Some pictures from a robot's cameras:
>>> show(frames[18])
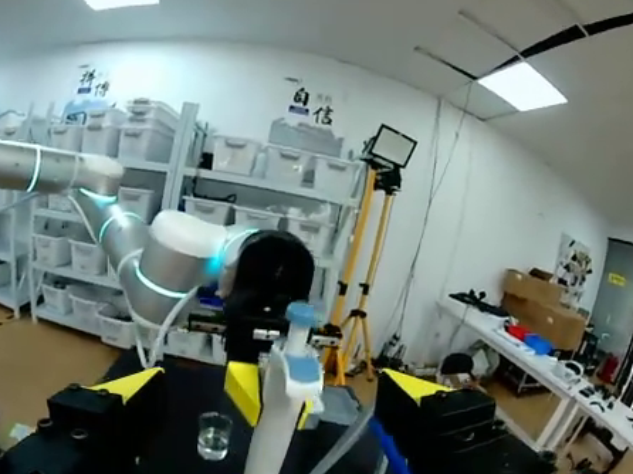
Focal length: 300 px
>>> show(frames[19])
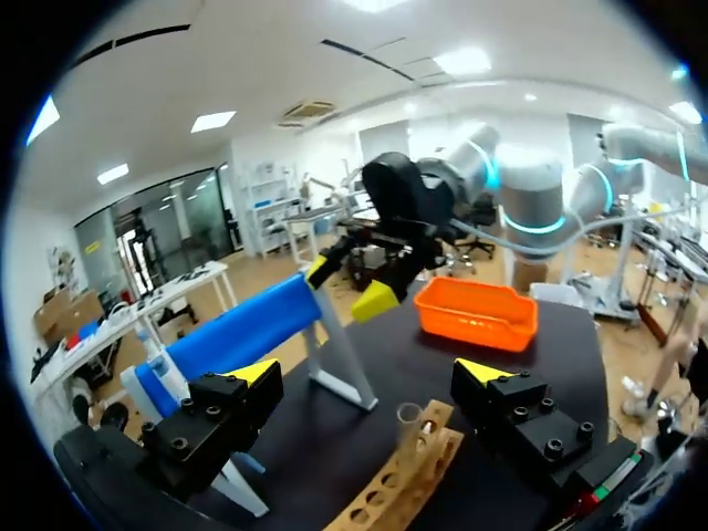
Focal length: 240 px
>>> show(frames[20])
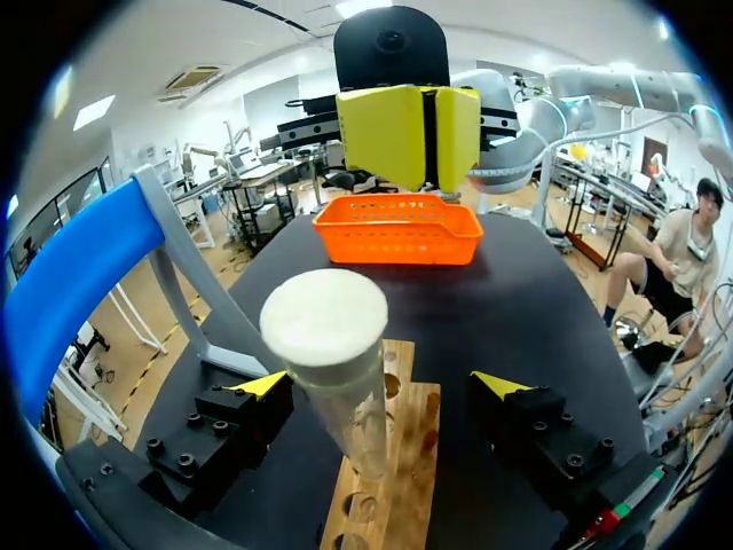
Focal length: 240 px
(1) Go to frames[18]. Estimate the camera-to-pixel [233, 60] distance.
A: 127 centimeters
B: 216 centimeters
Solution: B
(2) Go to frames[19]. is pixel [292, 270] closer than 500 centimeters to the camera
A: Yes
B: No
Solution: A
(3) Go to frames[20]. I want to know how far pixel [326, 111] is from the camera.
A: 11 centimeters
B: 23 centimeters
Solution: A
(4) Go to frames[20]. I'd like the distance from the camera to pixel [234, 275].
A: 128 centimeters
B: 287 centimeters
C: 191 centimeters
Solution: C
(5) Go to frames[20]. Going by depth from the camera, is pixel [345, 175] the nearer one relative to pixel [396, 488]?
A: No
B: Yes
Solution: A
